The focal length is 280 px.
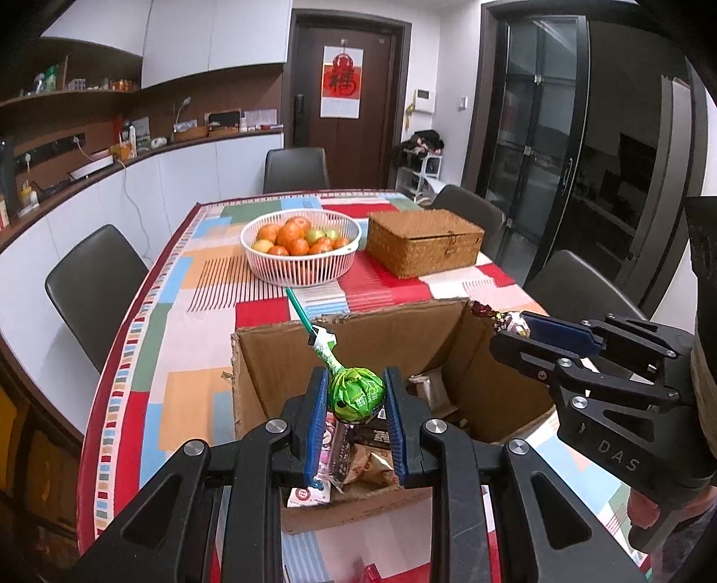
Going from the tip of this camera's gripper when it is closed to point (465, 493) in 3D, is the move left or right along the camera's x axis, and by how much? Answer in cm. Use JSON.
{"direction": "right", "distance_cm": 2.6}

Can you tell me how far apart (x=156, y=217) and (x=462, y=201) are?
1.715m

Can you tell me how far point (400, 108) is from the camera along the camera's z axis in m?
1.826

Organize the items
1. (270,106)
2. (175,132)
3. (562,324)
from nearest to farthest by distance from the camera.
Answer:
(562,324)
(175,132)
(270,106)

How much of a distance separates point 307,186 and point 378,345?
4.802 feet

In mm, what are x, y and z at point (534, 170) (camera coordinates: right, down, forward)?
(1048, -790, 1223)

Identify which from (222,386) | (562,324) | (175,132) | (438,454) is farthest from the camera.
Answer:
(175,132)

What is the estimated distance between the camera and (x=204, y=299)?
46.8cm

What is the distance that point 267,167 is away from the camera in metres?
1.411

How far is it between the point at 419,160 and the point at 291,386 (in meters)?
2.147

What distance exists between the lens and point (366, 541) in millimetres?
196

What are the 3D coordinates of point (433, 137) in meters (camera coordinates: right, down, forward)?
(0.631, -1.362, 1.880)

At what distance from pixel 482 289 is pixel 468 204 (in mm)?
412

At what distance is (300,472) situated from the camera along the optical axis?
0.063 meters

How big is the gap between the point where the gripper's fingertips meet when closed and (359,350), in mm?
129

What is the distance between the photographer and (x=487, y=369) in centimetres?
25.5

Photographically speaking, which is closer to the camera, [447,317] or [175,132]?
[447,317]

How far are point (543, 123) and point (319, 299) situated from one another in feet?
5.282

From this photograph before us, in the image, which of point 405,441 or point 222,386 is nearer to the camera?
point 405,441

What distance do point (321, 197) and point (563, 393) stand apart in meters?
1.031

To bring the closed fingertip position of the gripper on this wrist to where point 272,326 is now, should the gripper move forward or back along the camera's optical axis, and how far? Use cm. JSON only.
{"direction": "forward", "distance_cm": 8.6}

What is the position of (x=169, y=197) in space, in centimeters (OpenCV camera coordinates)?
(-129.5, -74.6, 149.6)

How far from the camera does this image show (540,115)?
102.7cm

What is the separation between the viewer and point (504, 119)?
4.288 feet

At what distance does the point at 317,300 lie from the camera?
1.602ft

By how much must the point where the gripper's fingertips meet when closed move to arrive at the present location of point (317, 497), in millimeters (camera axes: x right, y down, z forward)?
(-35, 144, 79)

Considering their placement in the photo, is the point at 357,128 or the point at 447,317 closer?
the point at 447,317
